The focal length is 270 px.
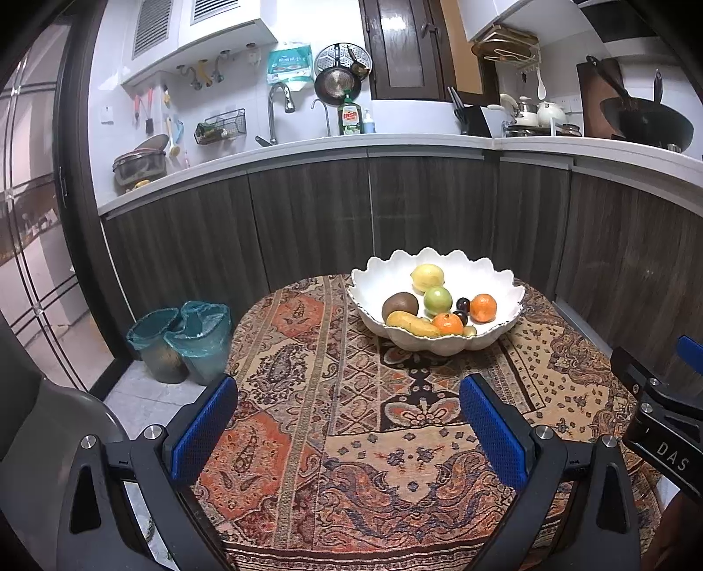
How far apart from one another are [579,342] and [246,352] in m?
0.531

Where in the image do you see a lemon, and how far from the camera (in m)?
(428, 277), 0.463 m

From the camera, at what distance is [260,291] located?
3.263 ft

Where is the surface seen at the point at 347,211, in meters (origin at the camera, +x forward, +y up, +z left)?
(0.846, 0.281, 0.004)

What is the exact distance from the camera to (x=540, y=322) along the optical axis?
0.380 meters

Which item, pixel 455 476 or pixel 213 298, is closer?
pixel 455 476

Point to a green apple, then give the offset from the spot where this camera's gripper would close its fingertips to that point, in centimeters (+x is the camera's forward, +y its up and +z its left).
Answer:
[437,300], offset (27.4, 3.2, -13.8)

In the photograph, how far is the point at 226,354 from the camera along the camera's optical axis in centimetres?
94.7

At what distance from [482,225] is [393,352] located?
709 mm

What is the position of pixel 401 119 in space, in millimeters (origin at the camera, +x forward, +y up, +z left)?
(1118, 893, -263)

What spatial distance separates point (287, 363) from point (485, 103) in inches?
64.92

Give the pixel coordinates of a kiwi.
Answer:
(400, 305)

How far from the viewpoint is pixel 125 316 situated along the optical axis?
1044 millimetres

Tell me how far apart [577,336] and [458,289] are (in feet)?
0.806

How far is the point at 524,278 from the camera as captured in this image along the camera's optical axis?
67.4cm

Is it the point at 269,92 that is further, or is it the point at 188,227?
the point at 269,92

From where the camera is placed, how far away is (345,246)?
2.967 ft

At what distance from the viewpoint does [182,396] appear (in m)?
0.925

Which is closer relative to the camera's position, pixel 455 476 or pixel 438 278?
pixel 455 476

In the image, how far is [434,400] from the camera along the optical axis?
0.287m

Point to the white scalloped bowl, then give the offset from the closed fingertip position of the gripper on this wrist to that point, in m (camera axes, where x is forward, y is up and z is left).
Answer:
[483, 337], offset (0.161, -0.011, -0.160)
